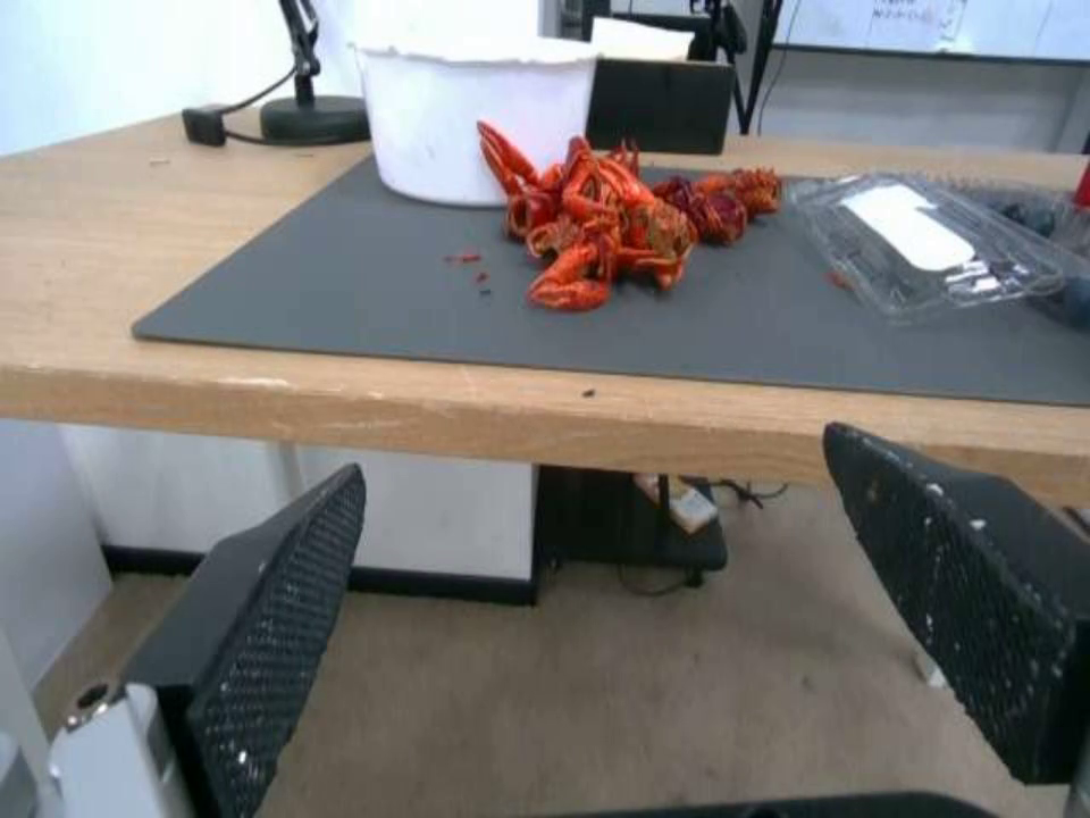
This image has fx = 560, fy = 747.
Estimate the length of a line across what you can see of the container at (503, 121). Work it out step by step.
Actual size ≈ 18.2 cm
Edges: (369, 121), (586, 121)
Apparent size = 586 − 369 = 217 px
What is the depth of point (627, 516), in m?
1.325
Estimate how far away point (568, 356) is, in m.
0.272
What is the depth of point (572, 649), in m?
1.137
